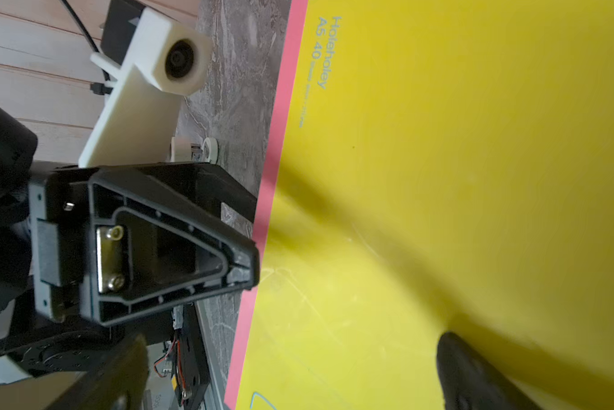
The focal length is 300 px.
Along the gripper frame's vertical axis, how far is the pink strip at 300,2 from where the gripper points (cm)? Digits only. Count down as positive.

-9.3

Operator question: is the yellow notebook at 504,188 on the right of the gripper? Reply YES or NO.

YES

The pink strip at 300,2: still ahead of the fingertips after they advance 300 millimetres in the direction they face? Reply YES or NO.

NO

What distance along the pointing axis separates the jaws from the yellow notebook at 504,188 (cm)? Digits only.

1.2

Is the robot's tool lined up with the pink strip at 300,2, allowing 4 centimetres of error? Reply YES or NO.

NO

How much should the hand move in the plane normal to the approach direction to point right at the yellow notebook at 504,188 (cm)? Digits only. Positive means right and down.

5.8, -4.8

